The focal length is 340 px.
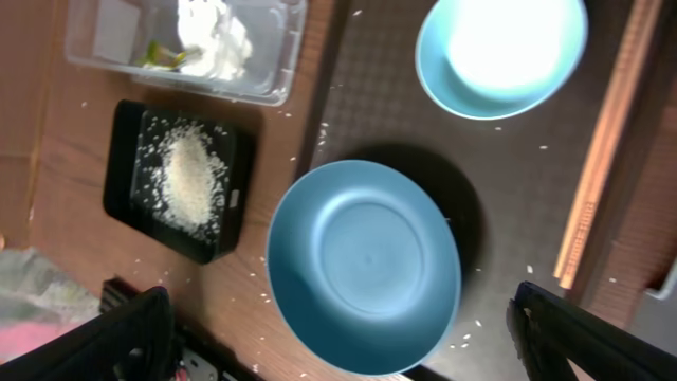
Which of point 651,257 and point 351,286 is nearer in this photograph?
point 651,257

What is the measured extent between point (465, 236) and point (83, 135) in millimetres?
722

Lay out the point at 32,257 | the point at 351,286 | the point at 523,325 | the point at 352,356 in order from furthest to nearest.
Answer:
the point at 32,257 > the point at 351,286 > the point at 352,356 > the point at 523,325

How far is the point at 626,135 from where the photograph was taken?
0.26m

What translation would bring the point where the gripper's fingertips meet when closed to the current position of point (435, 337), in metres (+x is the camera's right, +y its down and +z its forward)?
(0.086, 0.093, 0.200)

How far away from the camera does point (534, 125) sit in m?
0.29

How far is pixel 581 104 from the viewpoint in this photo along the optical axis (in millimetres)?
277

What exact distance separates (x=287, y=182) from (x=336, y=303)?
154 millimetres

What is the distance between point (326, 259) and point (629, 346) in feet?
1.11

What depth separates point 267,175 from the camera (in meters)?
0.44

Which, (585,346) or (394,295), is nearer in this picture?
(585,346)

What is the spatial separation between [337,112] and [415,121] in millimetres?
90

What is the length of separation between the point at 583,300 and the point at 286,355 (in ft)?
1.06

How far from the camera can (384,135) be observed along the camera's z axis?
360 millimetres

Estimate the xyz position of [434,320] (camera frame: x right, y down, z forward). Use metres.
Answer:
(0.090, 0.119, 0.311)

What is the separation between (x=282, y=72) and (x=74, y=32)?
320 mm

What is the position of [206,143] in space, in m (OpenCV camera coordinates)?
(-0.183, -0.065, 0.488)

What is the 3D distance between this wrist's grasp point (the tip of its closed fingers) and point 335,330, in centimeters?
29.5

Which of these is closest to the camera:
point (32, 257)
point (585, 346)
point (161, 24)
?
point (585, 346)

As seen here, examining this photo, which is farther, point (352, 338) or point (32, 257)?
point (32, 257)

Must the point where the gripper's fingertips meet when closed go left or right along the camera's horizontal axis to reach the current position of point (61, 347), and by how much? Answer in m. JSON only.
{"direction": "left", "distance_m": 0.049}

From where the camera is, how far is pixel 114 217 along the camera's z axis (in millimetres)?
563

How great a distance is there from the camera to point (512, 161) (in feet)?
0.99

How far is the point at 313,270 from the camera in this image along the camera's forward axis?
0.40 metres

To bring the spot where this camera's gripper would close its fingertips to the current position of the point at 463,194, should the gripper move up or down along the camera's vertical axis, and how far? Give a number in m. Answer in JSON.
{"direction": "up", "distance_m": 0.030}

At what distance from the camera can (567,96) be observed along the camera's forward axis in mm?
282

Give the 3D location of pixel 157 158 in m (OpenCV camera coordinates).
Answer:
(-0.284, -0.049, 0.544)
